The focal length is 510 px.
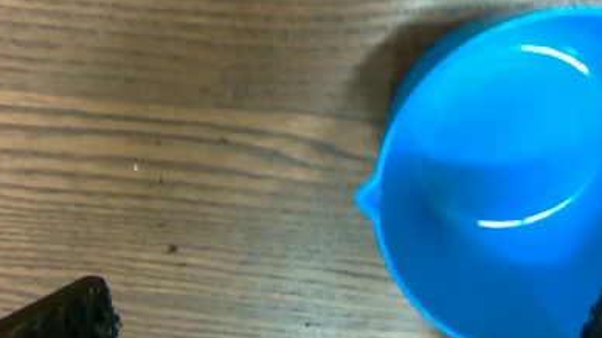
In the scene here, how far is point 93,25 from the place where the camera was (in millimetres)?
163

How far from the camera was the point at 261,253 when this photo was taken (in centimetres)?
18.3

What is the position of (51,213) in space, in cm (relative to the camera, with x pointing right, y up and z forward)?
(-8.7, -1.5, 19.0)

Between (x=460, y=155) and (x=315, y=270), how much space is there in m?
0.066

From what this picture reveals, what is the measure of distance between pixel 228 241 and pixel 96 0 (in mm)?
89

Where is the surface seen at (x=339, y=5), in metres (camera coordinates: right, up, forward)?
(0.011, 0.049, 0.148)

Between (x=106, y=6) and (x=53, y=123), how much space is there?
44 mm

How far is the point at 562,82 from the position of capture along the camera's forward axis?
142 millimetres

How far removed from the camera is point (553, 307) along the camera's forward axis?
5.37 inches

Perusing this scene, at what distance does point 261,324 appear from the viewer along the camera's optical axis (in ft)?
0.637

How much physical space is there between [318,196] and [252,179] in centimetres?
2.3

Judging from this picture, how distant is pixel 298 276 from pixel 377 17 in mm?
94

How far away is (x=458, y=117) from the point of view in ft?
0.495

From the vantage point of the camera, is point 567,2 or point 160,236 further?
point 160,236

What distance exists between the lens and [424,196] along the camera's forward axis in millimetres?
160

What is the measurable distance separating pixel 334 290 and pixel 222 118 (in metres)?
0.073

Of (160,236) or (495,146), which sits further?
(160,236)

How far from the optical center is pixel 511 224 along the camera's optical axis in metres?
0.162

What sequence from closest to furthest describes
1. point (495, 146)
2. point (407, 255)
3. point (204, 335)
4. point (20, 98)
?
point (407, 255), point (495, 146), point (20, 98), point (204, 335)

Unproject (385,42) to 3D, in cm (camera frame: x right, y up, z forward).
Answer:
(2.6, 3.9, 15.0)

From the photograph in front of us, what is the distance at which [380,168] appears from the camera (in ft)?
0.365

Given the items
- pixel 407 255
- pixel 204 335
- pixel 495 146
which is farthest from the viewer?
pixel 204 335

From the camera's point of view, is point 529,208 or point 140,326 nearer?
point 529,208
